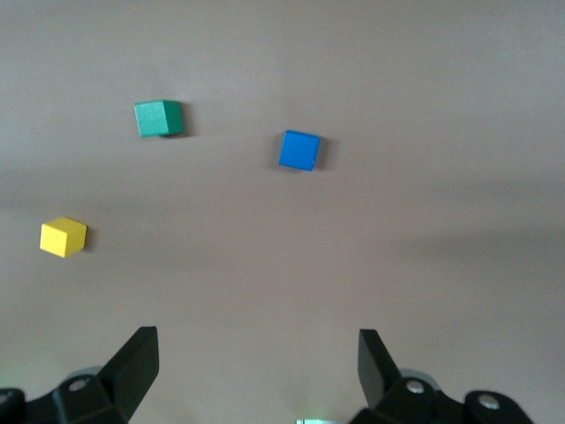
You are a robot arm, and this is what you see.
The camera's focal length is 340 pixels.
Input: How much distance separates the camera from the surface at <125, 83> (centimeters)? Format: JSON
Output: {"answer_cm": 55.2}
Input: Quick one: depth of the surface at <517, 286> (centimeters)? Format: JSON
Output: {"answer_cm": 53.6}
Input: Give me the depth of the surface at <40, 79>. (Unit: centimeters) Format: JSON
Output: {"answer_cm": 57.4}
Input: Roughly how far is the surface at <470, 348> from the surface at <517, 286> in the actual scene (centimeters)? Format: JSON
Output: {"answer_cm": 13.2}
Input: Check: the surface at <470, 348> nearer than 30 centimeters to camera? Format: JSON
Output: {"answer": false}
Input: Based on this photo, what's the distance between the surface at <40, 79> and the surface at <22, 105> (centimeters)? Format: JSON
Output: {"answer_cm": 6.1}
